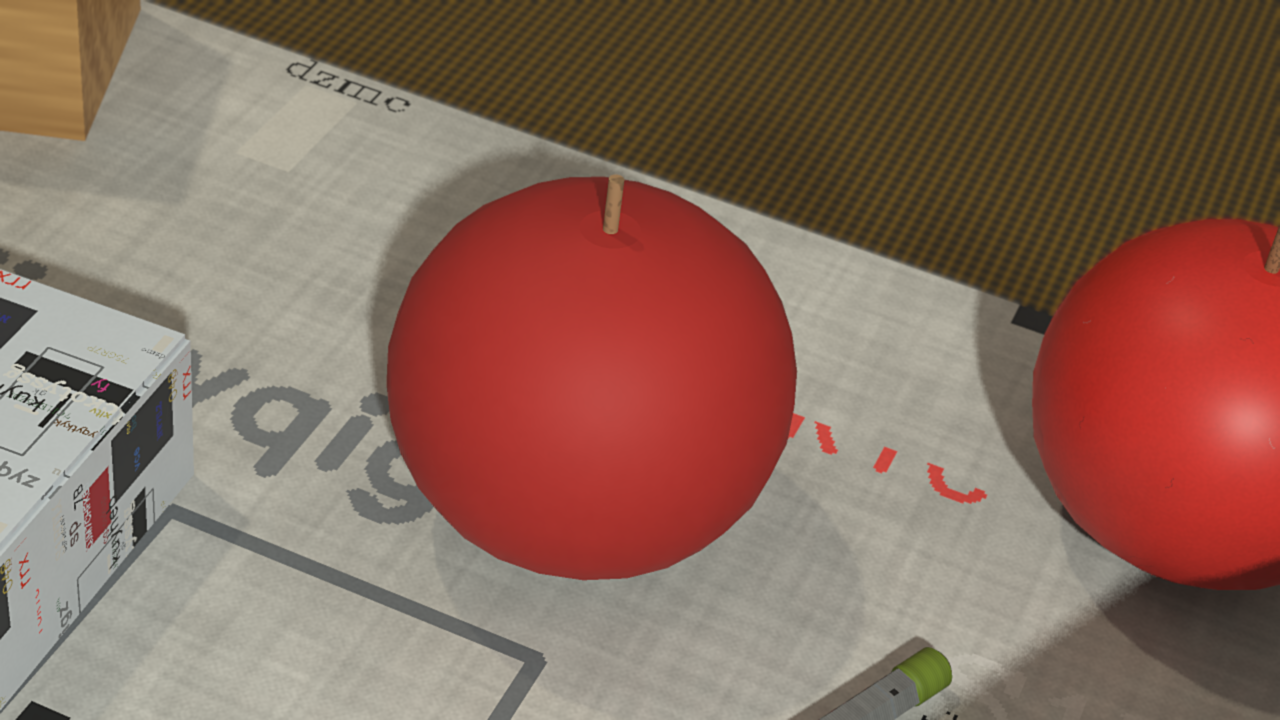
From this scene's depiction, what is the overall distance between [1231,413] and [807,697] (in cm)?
8.5

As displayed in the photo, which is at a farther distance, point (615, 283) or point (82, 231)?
point (82, 231)

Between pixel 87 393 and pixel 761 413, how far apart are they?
11.1cm

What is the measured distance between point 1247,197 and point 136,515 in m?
1.419

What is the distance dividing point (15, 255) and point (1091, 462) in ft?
0.698

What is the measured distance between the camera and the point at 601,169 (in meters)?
0.499

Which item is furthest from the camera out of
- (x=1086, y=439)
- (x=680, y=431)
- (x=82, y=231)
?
(x=82, y=231)

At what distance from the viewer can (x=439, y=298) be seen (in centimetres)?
37.7

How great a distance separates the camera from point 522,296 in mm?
369

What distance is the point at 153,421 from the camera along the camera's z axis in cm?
39.2

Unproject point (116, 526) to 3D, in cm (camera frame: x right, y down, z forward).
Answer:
(-8.8, 2.8, 39.1)

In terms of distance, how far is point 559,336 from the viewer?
0.365 metres

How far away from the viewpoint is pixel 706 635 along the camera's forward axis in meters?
0.400

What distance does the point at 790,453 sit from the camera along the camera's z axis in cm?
43.7

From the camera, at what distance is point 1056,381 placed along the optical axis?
0.403m

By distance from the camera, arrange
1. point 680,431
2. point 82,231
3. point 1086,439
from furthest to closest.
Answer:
point 82,231
point 1086,439
point 680,431

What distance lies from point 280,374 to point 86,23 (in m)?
0.092

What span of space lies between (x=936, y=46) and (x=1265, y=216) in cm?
29.3

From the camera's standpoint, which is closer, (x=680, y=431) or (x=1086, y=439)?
(x=680, y=431)

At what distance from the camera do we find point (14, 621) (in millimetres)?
366

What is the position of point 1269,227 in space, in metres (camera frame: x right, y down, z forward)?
(0.111, -0.023, 0.408)

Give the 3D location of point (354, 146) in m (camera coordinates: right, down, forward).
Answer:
(-0.061, -0.046, 0.496)

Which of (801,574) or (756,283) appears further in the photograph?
(801,574)
